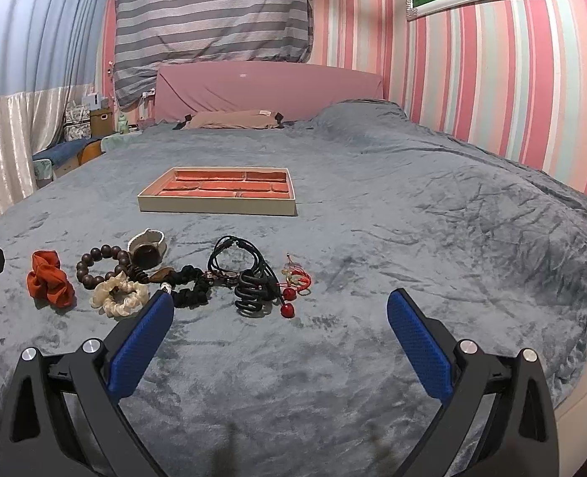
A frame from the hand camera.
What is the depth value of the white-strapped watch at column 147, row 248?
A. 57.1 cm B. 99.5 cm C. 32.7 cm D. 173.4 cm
C. 32.7 cm
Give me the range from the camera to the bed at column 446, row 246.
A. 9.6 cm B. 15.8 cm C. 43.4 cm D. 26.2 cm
C. 43.4 cm
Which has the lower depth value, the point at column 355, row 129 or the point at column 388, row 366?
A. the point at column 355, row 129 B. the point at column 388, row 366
B. the point at column 388, row 366
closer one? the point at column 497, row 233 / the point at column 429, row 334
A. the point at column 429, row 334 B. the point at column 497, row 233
A. the point at column 429, row 334
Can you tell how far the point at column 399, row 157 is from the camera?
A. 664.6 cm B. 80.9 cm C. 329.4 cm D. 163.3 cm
B. 80.9 cm
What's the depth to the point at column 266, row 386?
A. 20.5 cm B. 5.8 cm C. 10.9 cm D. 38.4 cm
A. 20.5 cm
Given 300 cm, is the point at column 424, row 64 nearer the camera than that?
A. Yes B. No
A. Yes
